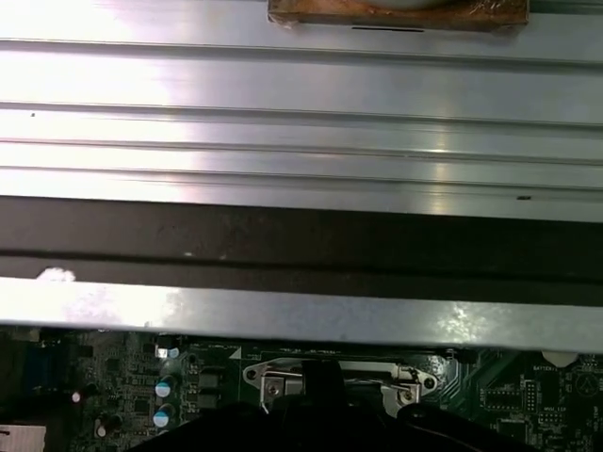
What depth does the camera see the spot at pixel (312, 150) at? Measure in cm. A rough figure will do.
23 centimeters
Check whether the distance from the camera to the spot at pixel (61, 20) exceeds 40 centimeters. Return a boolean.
false
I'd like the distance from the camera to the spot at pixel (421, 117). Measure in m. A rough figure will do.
0.23 meters
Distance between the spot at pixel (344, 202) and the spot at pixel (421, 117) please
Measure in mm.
72 millimeters
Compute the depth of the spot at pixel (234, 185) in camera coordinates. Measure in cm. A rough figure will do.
23 centimeters
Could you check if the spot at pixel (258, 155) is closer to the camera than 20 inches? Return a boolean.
true
